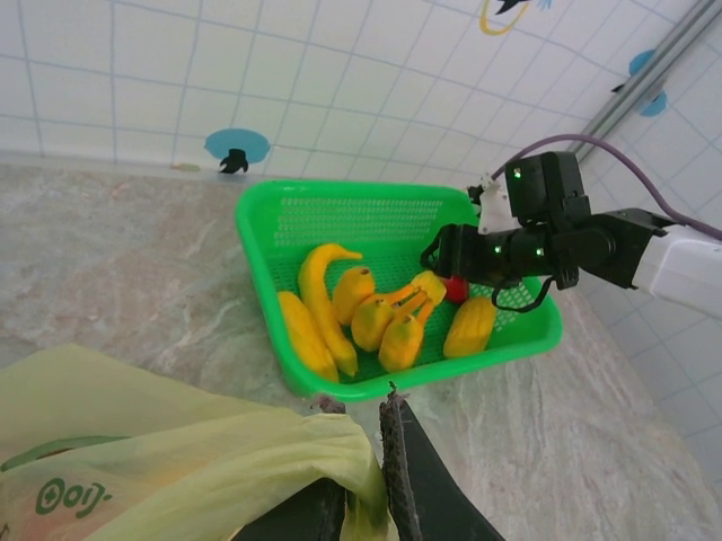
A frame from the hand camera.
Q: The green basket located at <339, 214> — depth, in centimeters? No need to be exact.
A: 56 cm from the camera.
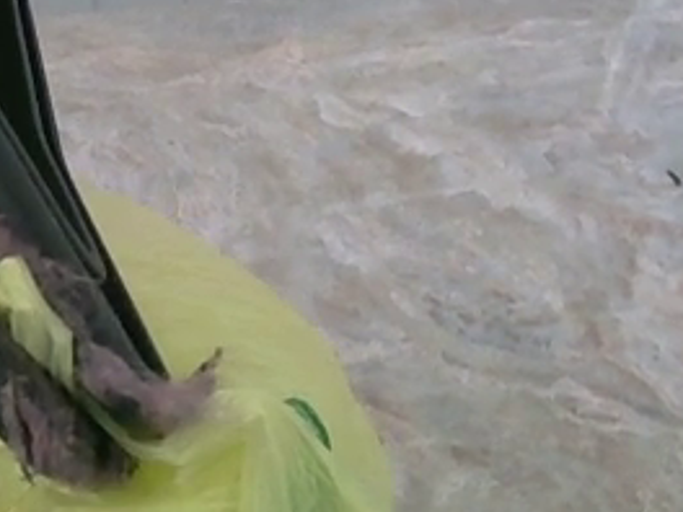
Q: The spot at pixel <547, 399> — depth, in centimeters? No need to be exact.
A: 46 cm from the camera.
